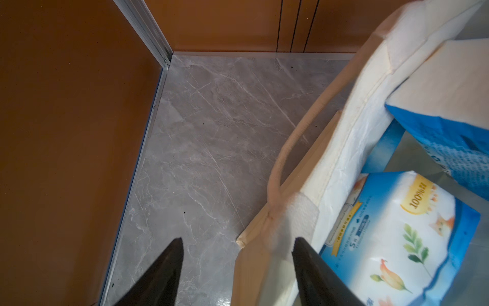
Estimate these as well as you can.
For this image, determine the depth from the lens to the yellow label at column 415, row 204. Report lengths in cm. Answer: 13.4 cm
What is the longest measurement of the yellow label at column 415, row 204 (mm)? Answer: 30 mm
